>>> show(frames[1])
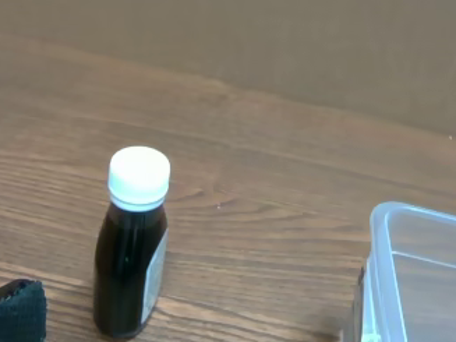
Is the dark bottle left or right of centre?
left
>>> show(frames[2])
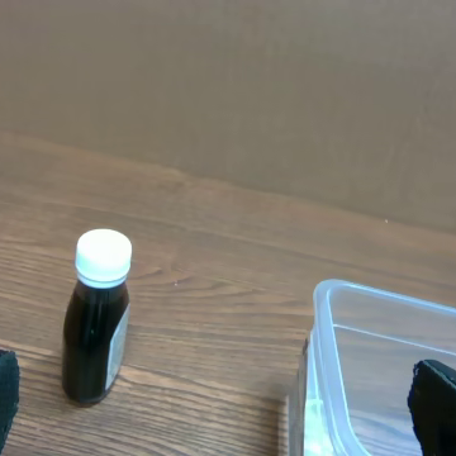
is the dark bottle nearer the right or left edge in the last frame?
left
